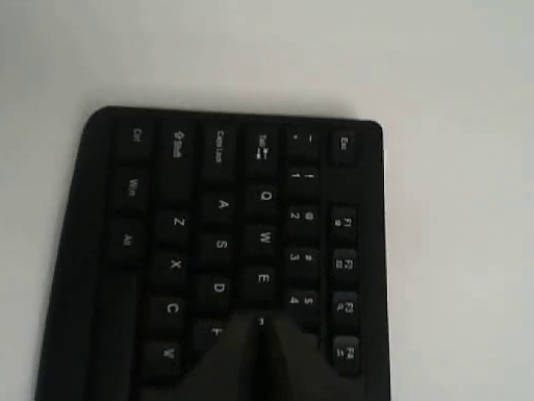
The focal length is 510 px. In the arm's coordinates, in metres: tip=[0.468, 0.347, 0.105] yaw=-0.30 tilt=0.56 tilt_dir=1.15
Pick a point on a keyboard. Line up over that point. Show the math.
Keyboard: at (205, 216)
Going straight down, the gripper lands at: (234, 353)
Error right in the picture ~ -0.015 m
Error up in the picture ~ 0.059 m
Picture right, in the arm's axes = (cos(yaw), sin(yaw)) = (cos(-0.30), sin(-0.30)) = (0.955, -0.296)
Picture up, in the arm's axes = (-sin(yaw), cos(yaw)) = (0.296, 0.955)
Move = error right * picture right + error up * picture up = -0.015 * (0.955, -0.296) + 0.059 * (0.296, 0.955) = (0.003, 0.061) m
New position = tip + move = (0.468, 0.347) + (0.003, 0.061) = (0.471, 0.408) m
Length of the move = sqrt(0.003**2 + 0.061**2) = 0.061 m
Already lined up (within 0.02 m)? 0.061 >= 0.02, so no
